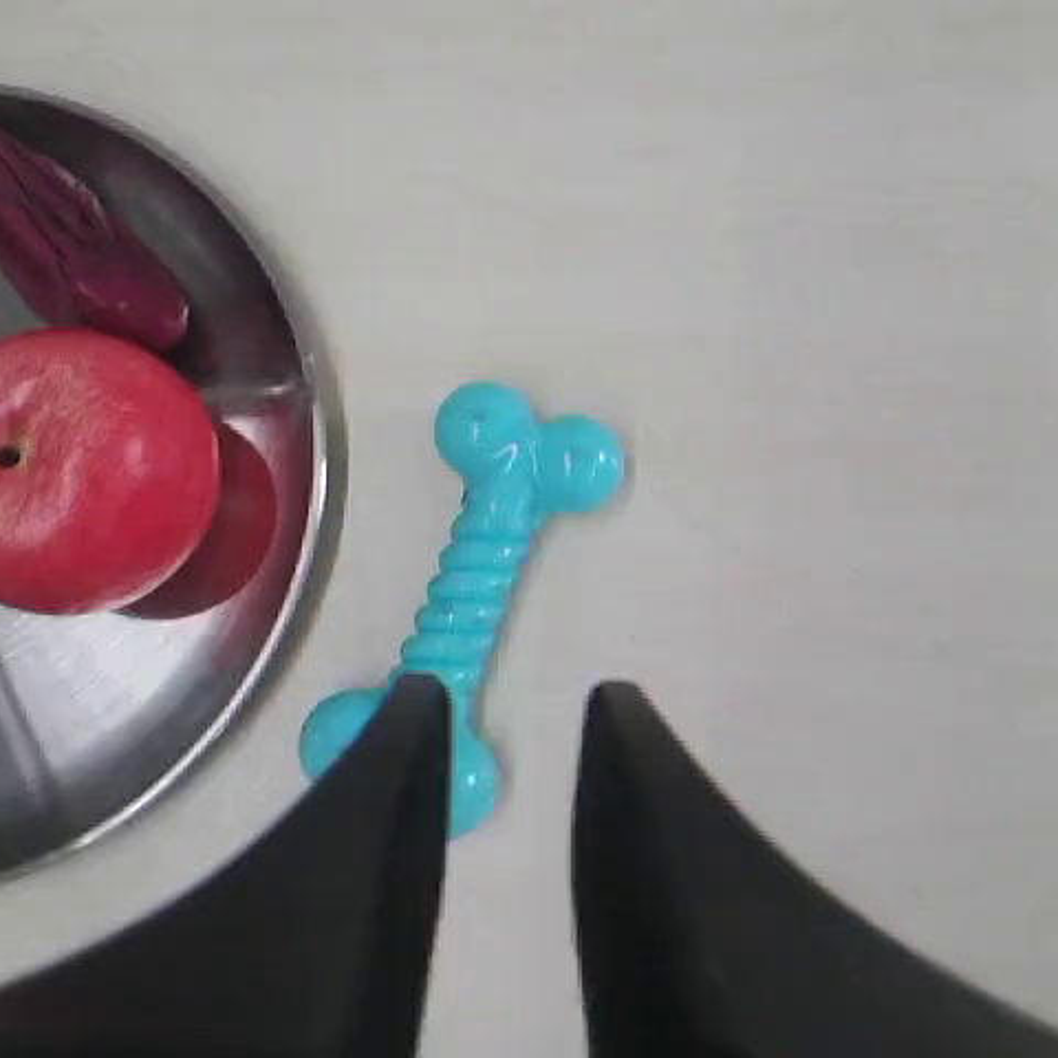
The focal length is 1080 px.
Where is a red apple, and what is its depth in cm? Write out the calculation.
Location: (65, 468)
Opposite edges: (62, 329), (62, 613)
Span in the image = 613 - 329 = 284 px
Actual span ~ 7.8 cm
Depth = focal length * actual span / span in the image = 1080 * 7.8 / 284 = 29.7 cm
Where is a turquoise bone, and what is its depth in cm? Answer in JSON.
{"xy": [468, 574], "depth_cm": 33.1}
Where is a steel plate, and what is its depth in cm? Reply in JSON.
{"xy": [210, 686], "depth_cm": 33.8}
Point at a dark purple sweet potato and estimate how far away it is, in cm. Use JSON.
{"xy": [38, 210], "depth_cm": 34.2}
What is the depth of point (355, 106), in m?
0.376
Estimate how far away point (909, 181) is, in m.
0.361
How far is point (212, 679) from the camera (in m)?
0.338
